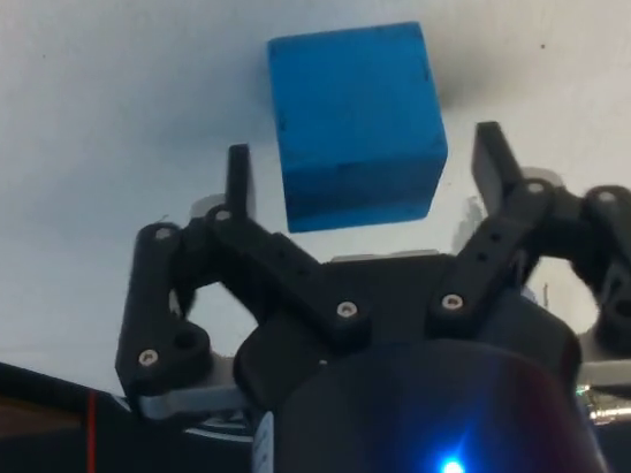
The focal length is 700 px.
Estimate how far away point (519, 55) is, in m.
0.25
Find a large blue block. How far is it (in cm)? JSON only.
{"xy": [360, 129], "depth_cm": 21.1}
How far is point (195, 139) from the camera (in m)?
0.28
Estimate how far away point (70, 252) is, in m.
0.37
